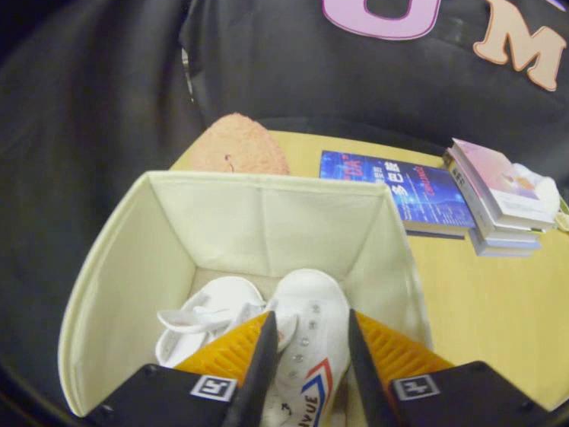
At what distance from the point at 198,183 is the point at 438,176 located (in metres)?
0.420

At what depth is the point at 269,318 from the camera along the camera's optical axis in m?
0.136

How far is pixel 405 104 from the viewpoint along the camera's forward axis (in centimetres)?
53.6

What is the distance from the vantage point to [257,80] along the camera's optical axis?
55.0cm

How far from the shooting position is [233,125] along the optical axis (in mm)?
341

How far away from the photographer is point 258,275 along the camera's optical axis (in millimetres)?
272

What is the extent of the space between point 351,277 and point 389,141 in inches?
21.58

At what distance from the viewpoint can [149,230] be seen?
0.624 feet

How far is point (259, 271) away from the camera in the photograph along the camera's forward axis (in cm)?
26.4

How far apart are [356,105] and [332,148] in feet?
0.628

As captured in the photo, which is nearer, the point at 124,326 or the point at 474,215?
the point at 124,326

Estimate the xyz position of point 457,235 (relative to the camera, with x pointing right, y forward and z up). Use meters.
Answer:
(0.283, 0.338, -0.040)

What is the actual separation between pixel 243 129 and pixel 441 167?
439 mm

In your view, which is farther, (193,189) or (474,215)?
(474,215)

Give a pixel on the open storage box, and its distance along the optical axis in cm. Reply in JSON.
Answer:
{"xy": [132, 267], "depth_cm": 16.6}

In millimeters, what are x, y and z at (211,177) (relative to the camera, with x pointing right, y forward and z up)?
(-53, 173, 29)

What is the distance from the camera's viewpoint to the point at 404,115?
0.560 metres
